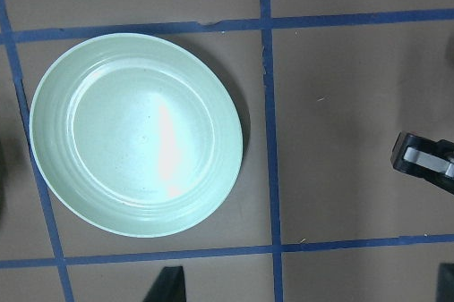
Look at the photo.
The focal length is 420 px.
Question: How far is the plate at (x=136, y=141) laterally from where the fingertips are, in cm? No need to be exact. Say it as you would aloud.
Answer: left sixteen centimetres

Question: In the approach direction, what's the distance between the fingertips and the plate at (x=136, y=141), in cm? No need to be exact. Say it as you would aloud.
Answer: twenty-six centimetres

